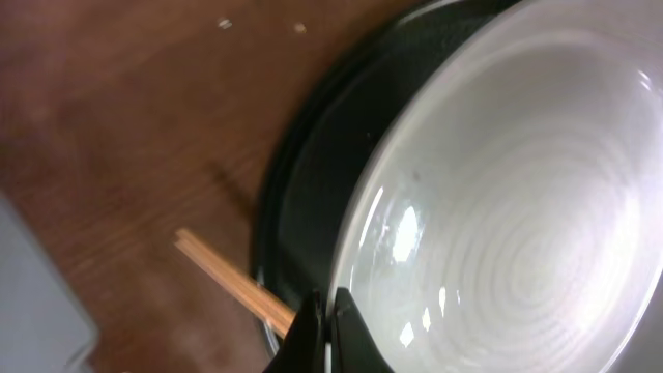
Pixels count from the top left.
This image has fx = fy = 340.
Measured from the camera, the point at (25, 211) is 22.1 centimetres away.
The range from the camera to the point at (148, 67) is 21.9 centimetres.
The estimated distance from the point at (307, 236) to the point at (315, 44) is 13.2 centimetres.
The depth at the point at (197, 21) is 21.9 centimetres.
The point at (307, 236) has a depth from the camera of 23.5 centimetres.
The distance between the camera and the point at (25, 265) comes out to 20.9 centimetres.
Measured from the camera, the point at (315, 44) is 22.7 centimetres away.
